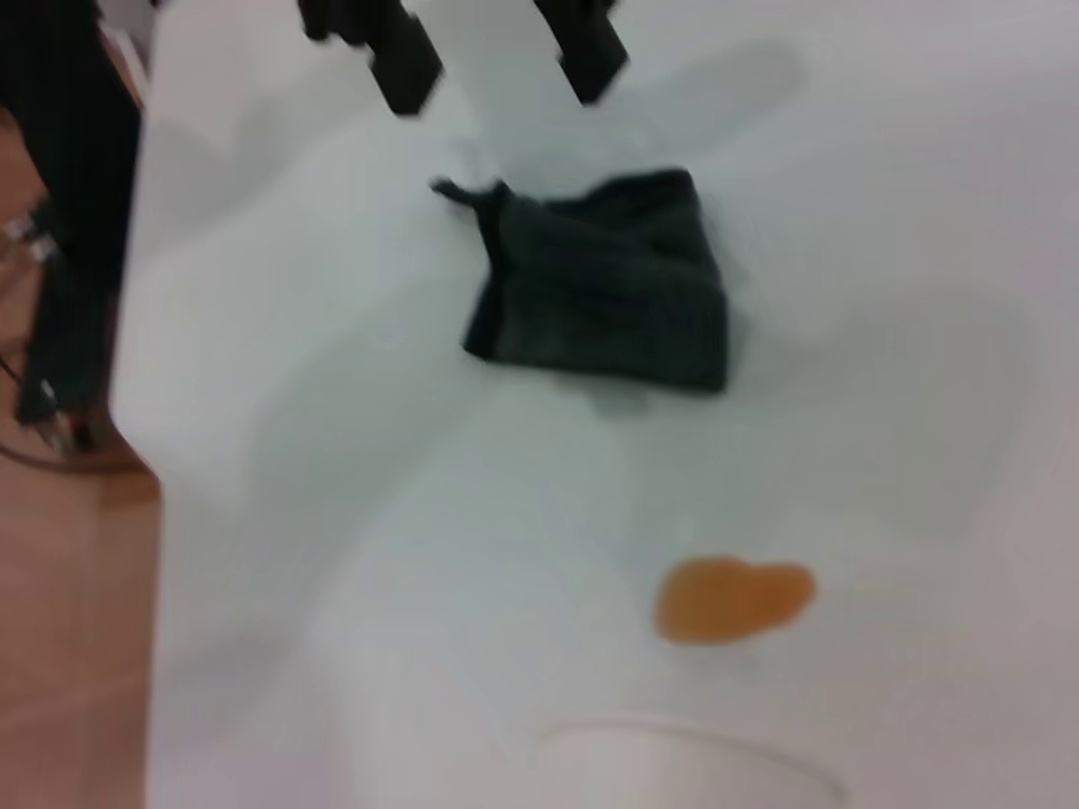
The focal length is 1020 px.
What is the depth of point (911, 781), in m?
0.274
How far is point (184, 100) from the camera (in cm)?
56.0
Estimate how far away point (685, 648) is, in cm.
30.7
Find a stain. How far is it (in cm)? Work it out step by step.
Position in the image: (717, 599)
Edges: (658, 601), (811, 601)
Span in pixels = 811 - 658 = 153 px
Real span ≈ 4.6 cm
Depth = focal length × real span / span in pixels = 1020 × 4.6 / 153 = 30.7 cm
